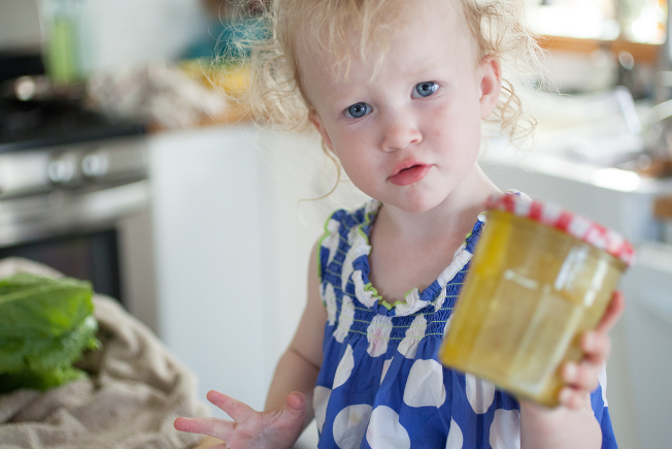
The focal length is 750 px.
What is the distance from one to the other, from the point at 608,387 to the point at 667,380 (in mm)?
163

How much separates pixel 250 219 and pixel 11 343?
5.53 ft

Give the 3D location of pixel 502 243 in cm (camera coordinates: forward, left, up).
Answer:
(47, -11, -1)

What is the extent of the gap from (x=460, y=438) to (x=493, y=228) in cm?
25

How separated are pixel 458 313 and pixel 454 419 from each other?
0.22 metres

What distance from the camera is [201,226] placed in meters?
2.37

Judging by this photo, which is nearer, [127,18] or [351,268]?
[351,268]

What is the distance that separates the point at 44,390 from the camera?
2.84 feet

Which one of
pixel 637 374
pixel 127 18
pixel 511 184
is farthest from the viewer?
pixel 127 18

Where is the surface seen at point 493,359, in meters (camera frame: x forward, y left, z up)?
(0.46, -0.10, -0.08)

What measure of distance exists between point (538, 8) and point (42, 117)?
1769 millimetres

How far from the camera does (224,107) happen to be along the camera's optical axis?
2332 mm

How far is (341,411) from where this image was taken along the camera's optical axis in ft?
2.43

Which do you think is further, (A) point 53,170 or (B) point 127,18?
(B) point 127,18

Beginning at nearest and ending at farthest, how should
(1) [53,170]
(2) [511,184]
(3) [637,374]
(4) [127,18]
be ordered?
(3) [637,374], (2) [511,184], (1) [53,170], (4) [127,18]

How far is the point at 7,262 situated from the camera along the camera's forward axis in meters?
1.20

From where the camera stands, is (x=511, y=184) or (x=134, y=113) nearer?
(x=511, y=184)

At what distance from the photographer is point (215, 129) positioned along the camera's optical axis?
2334 mm

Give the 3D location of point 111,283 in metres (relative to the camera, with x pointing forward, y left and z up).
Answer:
(2.26, 0.68, -0.18)

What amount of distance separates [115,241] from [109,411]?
143 centimetres

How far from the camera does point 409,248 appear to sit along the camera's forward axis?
79 cm

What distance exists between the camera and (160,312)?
2.35 m

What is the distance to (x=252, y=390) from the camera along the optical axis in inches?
101
